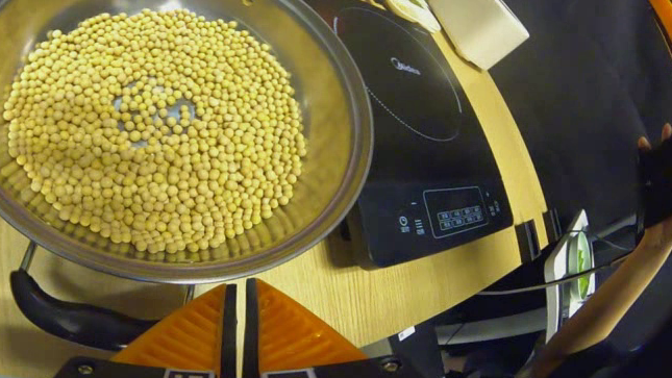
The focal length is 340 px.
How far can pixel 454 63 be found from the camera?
60.3 centimetres

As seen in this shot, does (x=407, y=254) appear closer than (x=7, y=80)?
No

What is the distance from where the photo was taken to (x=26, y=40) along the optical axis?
0.13 m

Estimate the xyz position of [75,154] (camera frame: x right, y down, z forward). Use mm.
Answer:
(-152, -17, 152)

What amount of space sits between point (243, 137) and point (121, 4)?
0.546 feet

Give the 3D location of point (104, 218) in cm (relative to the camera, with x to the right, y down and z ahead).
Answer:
(-12.7, 2.5, 15.5)

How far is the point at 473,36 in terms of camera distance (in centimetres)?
58.4

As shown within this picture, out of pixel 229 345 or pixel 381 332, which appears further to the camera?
pixel 381 332

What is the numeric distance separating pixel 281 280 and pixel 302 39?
224 millimetres

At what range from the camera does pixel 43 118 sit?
141mm

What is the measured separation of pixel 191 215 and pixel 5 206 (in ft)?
0.37

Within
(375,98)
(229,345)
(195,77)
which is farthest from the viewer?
(375,98)

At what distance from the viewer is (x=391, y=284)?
0.31 meters

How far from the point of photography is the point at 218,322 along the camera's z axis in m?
0.11

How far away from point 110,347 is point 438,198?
27.8 cm

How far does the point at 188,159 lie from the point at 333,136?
0.11 metres

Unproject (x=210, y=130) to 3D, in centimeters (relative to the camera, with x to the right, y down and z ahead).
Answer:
(-8.7, -4.6, 21.6)

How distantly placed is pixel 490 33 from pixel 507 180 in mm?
317

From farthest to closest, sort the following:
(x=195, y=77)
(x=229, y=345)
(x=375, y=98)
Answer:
1. (x=375, y=98)
2. (x=195, y=77)
3. (x=229, y=345)

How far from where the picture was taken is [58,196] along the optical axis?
0.14 m

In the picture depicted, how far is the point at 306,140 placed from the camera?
26.0cm

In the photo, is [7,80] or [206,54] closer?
[7,80]

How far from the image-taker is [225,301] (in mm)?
122
